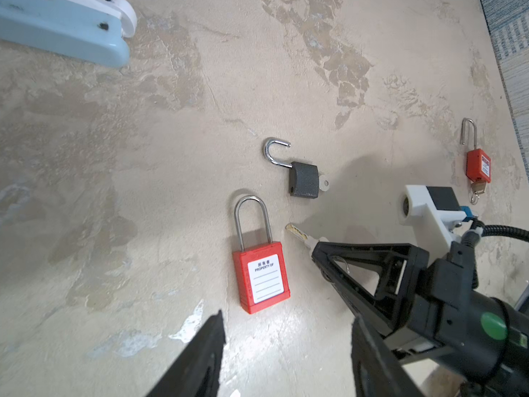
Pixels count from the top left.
- Which horizontal way, in image terms, does the silver shackle near (252, 197) need to be moved to align with the gripper?
(1) right
(2) left
- (1)
- From the camera's view, is the gripper positioned to the right of the grey padlock near (305, 183)?
(1) Yes
(2) No
- (2)
